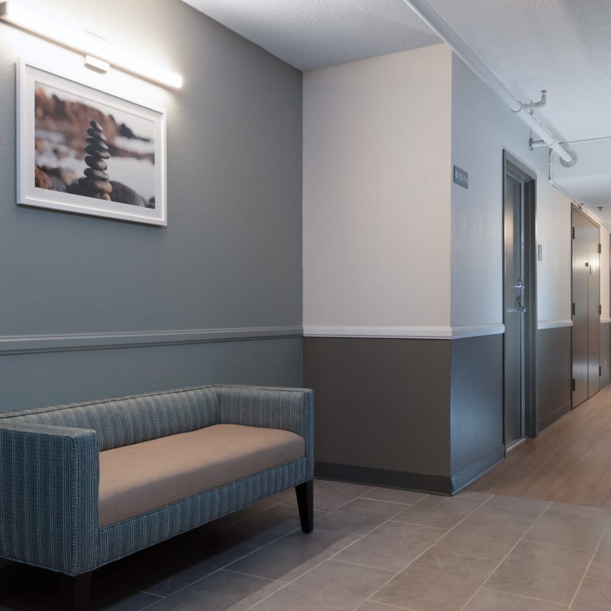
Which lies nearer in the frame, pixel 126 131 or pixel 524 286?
pixel 126 131

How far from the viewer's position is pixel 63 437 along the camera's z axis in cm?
207

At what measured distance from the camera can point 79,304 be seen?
2900 mm

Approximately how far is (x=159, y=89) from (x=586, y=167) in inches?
185

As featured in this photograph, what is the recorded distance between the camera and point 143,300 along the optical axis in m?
3.23

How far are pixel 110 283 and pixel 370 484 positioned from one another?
6.93 ft

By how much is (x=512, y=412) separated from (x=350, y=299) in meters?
2.05

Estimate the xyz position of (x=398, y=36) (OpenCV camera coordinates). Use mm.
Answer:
(544, -1568, 3904)

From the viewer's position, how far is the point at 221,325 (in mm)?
3764

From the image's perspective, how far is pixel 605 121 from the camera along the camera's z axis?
18.8 feet

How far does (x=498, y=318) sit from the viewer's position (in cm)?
489

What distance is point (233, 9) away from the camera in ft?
11.7

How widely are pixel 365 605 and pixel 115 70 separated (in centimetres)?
253

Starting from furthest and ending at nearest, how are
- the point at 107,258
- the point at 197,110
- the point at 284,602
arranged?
the point at 197,110
the point at 107,258
the point at 284,602

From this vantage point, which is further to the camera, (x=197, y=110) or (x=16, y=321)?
(x=197, y=110)

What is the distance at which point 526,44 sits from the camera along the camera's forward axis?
4.12 m

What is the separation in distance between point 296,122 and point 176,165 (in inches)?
50.6

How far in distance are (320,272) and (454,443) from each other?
54.7 inches

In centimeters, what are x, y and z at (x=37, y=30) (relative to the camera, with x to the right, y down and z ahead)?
(-107, -110, 268)

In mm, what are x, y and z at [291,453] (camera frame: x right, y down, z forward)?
(-64, 689, 3107)

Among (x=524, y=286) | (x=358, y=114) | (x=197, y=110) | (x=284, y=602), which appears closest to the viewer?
(x=284, y=602)

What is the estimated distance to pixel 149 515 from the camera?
2.33 m

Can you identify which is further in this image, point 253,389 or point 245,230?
point 245,230
